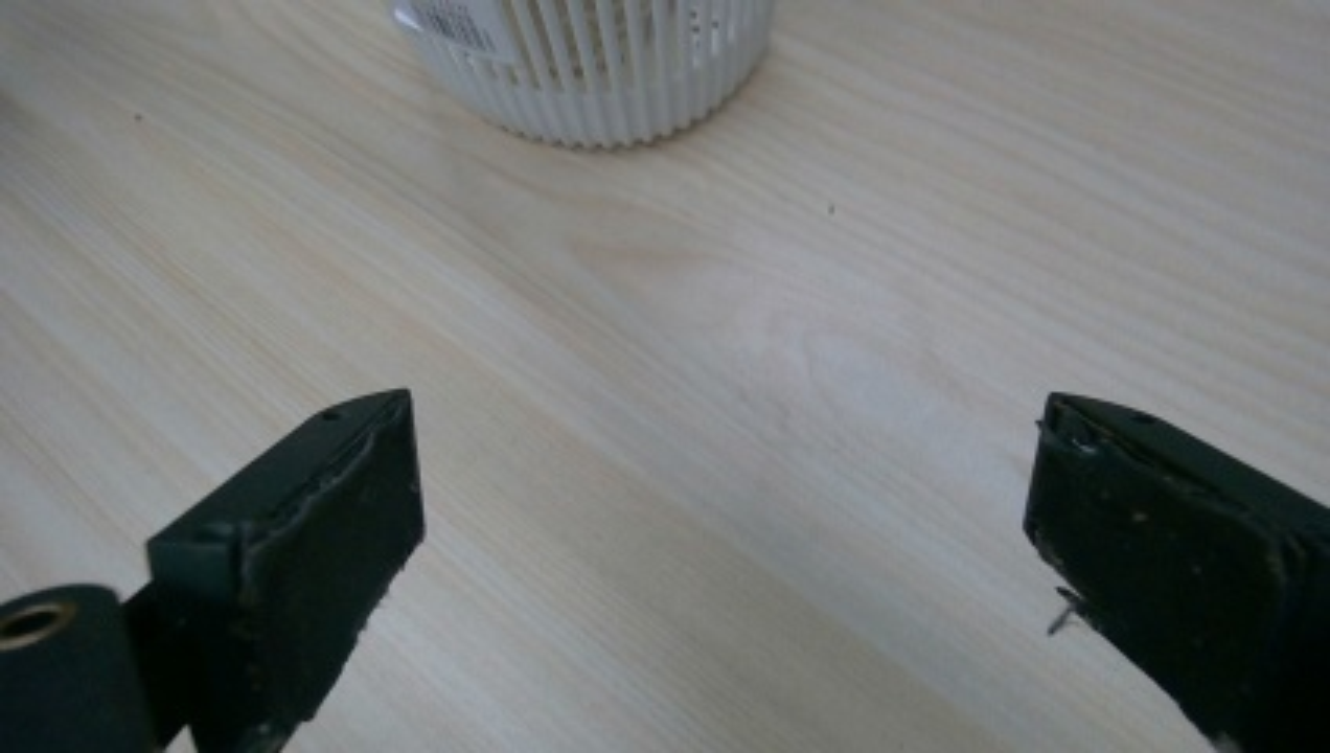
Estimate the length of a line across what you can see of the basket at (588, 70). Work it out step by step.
Real size ≈ 11.8 cm
Edge pixels: (431, 73), (751, 73)
Size in the image = 751 - 431 = 320 px
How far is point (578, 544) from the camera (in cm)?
20.3
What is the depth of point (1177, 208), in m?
0.23
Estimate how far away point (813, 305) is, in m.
0.23
